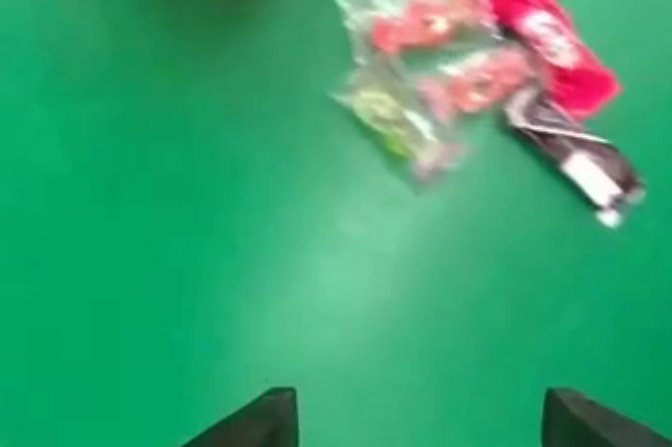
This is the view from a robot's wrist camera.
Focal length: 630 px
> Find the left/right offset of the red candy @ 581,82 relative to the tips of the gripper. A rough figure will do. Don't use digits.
right ten centimetres
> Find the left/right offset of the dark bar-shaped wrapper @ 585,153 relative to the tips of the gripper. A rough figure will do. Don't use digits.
right ten centimetres
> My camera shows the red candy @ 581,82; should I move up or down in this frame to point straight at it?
up
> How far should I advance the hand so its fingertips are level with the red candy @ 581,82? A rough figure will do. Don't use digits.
twenty-six centimetres
